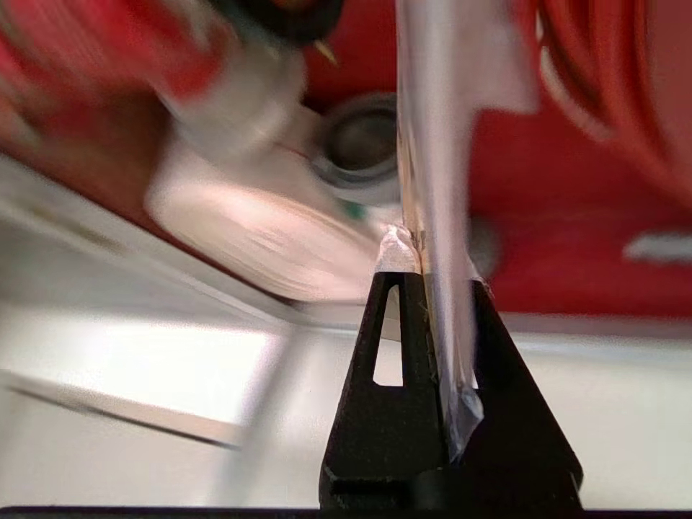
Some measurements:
Between the surface at (3,398) and the surface at (649,204), which is at greater depth? Reply in plain English.
Answer:
Of the surface at (3,398) and the surface at (649,204), the one with the larger depth is the surface at (3,398).
Answer this for the image: the surface at (332,178) closer to the camera than the surface at (297,243)? Yes or no?
Answer:
Yes
From the camera's point of view, which is nearer: the surface at (233,194) or the surface at (92,339)? Reply in plain English.
Answer:
For the surface at (233,194) versus the surface at (92,339), closer to the camera is the surface at (233,194).
What's the spatial distance between the surface at (3,398) and the surface at (649,204)? Reply in plain English.
Answer:
The distance from the surface at (3,398) to the surface at (649,204) is 119.5cm.
From this vantage point, how far off is the surface at (145,183)? Reply in plain English.
Answer:
From where the picture was taken, the surface at (145,183) is about 44.7cm away.
